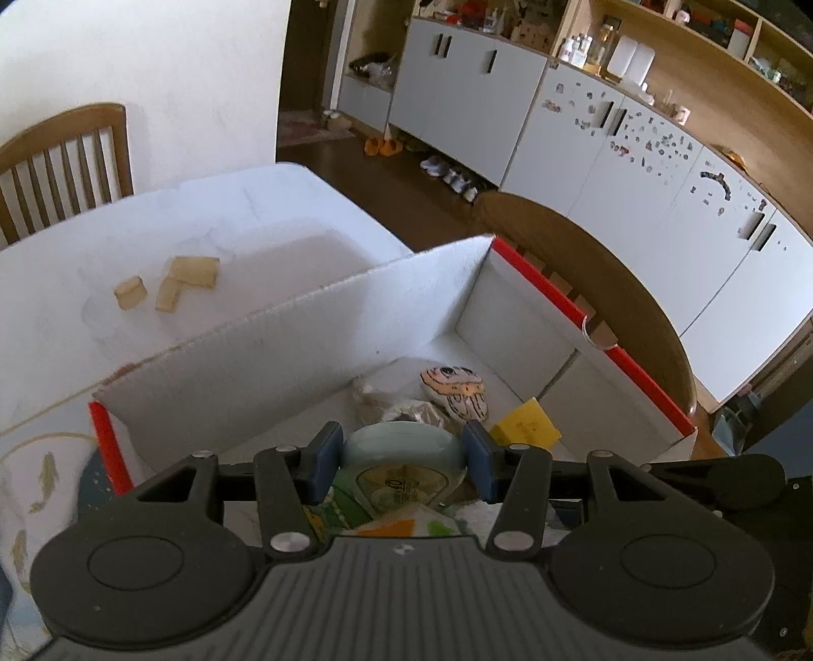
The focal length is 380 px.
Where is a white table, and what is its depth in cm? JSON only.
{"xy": [264, 214], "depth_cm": 42.0}
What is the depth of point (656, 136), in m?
1.187
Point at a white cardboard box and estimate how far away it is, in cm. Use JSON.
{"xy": [285, 351], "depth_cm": 21.4}
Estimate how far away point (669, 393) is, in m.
0.389
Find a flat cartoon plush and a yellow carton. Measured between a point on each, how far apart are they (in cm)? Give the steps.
Flat cartoon plush: pixel (455, 394), depth ≈ 27.2 cm
Yellow carton: pixel (526, 430), depth ≈ 21.2 cm
Difference across the image ≈ 3.7 cm
Depth difference = 27.2 − 21.2 = 6.0 cm
Total distance = √(difference across the image² + depth difference²) = √(3.7² + 6.0²) = 7.0 cm
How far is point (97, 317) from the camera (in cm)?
27.6
